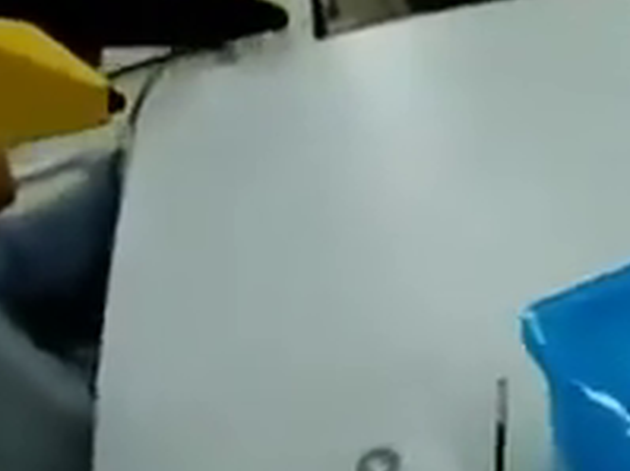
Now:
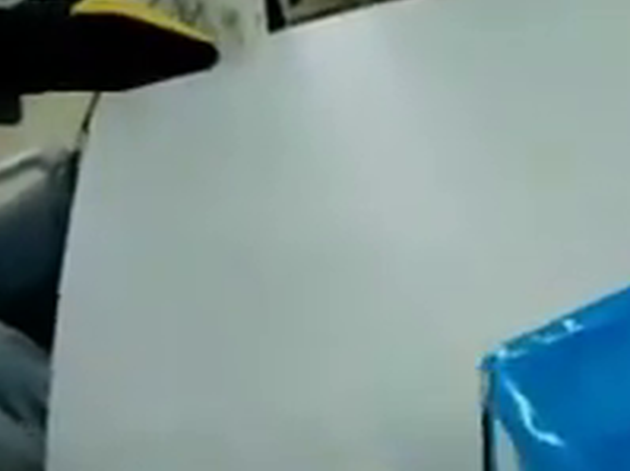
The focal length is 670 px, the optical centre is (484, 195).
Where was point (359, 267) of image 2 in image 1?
[403, 246]
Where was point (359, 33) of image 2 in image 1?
[401, 40]
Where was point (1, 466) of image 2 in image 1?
[51, 417]
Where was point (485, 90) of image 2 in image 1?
[525, 93]
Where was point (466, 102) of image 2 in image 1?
[507, 104]
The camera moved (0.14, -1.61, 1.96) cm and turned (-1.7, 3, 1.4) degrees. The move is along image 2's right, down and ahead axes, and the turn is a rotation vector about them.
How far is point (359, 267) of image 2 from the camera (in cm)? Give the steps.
Same point in image 1: (403, 246)
Lens distortion: small
With the camera's turn undone = (403, 246) rotated by (1.7, -3, -1.4) degrees = (368, 229)
Disparity in y = 229 − 267 = -38 px
Pixels from centre = 229 − 195 = 34 px
Depth = (focal length × move down − pixels from centre × move ahead) / disparity = (670 × (-1.61) − 34 × 1.96) / (-38) = (-1078.7 − 66.64) / (-38) = -1145.34 / (-38) = 30.1 cm
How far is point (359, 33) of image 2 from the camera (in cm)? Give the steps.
Same point in image 1: (401, 40)
Lens distortion: too large to triangulate
Estimated depth ≈ 65.9 cm
